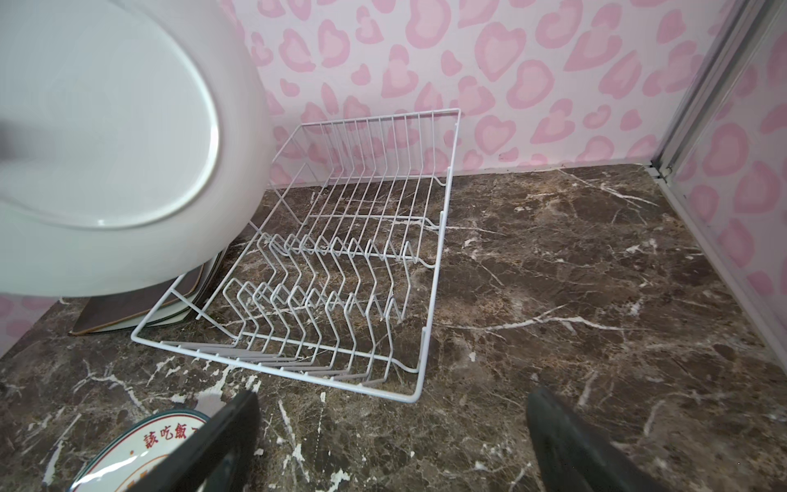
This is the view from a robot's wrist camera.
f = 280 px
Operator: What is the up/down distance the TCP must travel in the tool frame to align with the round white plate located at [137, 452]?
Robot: Down by 254 mm
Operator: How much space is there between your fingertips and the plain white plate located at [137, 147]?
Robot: 184 mm
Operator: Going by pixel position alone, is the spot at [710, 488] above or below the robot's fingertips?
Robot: Below
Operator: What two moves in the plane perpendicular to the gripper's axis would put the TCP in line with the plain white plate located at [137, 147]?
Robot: Left by 140 mm, then up by 65 mm
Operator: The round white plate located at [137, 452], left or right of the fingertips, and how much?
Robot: Left by 291 mm
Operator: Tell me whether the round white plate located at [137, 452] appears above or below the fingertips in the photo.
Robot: Below
